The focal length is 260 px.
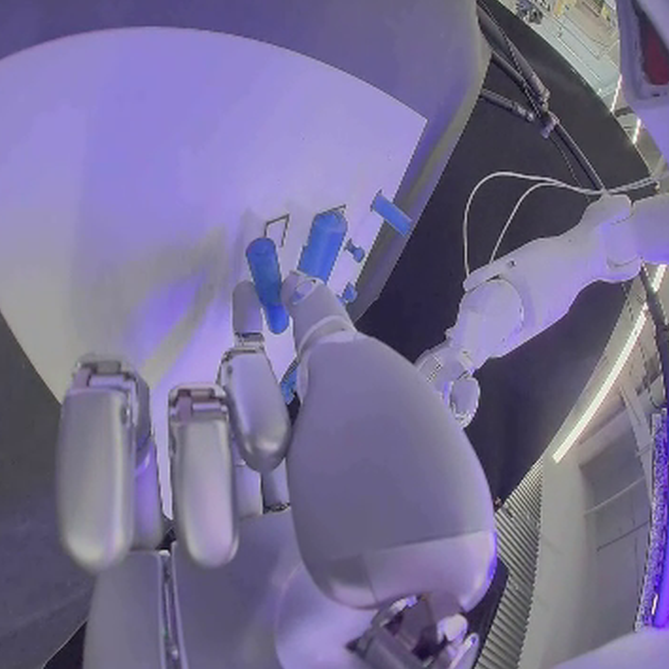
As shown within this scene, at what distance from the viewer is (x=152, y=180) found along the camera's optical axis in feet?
0.217

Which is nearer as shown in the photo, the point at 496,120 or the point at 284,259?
the point at 284,259

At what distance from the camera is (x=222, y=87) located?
7.0 cm

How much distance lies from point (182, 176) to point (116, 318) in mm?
52

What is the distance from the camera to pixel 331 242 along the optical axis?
0.513 ft

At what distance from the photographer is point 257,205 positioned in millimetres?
121

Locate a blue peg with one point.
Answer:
(267, 284)

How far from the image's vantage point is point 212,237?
106 millimetres

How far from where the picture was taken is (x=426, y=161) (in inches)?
15.19

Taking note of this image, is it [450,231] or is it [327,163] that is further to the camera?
[450,231]

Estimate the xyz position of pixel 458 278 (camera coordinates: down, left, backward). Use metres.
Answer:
(-0.136, -0.370, -0.716)

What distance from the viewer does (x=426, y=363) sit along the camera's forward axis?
0.368m

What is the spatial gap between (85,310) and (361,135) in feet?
0.618

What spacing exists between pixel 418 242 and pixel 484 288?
1.347 ft

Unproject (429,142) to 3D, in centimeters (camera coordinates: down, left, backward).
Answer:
(-23.7, -15.2, -34.5)

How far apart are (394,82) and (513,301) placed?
0.289m

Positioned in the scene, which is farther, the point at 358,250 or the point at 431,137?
the point at 431,137

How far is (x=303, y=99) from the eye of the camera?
10.5cm
